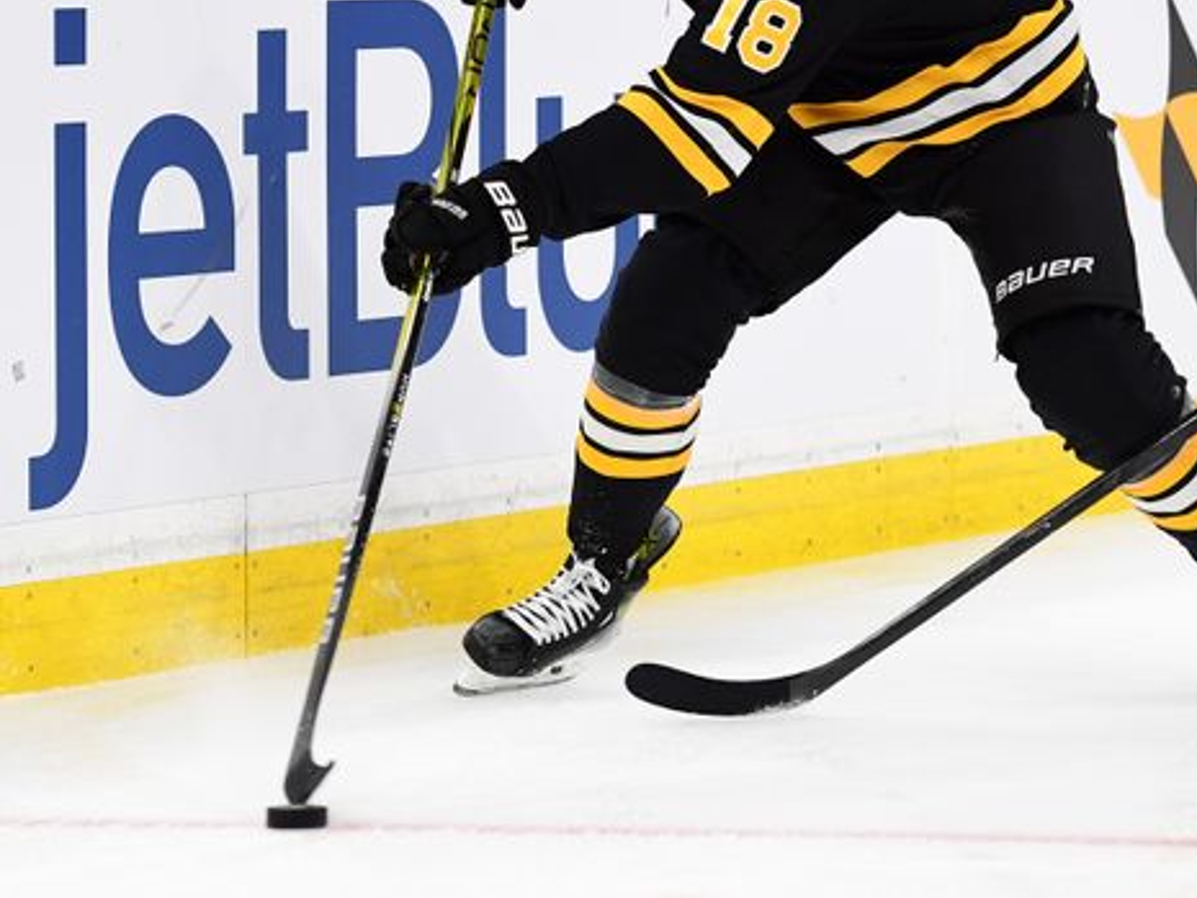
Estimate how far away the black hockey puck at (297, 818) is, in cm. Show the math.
Endpoints: (265, 818), (328, 816)
Real size: about 5.7 cm
Apparent size = sqrt((328 - 265)^2 + (818 - 816)^2) = 63 px
Focal length: about 7380 px
Distance = focal length * real size / apparent size = 7380 * 5.7 / 63 = 667.7 cm
